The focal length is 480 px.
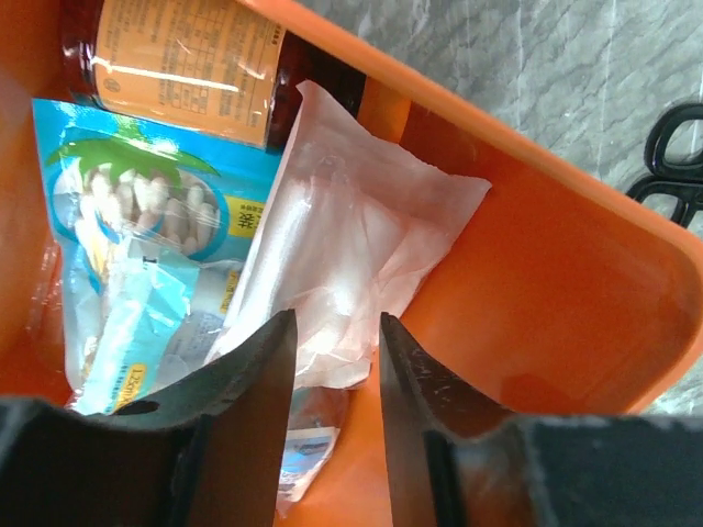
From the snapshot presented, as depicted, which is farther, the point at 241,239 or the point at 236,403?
the point at 241,239

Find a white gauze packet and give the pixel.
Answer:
(342, 253)

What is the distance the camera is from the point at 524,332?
0.423ft

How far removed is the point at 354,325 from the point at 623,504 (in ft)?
0.48

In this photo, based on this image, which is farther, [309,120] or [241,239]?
[241,239]

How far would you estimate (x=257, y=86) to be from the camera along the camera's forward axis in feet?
0.45

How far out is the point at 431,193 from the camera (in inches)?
6.51

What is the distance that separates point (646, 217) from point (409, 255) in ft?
0.33

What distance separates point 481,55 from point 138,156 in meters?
0.13

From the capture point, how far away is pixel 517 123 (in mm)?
190

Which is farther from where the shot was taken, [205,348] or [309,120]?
[205,348]

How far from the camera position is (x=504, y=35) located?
0.570 ft

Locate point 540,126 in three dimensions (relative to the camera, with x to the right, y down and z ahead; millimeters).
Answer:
(77, -55, 191)

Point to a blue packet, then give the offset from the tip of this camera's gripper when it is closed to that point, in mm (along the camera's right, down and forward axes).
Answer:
(145, 209), offset (-61, -36, 1)

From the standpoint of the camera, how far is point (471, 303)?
0.16 metres

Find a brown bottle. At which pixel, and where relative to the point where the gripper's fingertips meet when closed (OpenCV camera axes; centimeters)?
[189, 54], offset (-4.1, -7.7, -1.7)

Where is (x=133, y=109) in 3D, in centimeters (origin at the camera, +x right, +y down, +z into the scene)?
(-6.6, -4.7, 14.3)

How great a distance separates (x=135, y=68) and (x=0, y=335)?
5.21 inches

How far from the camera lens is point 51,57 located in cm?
14.1

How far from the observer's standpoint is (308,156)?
12.9 centimetres
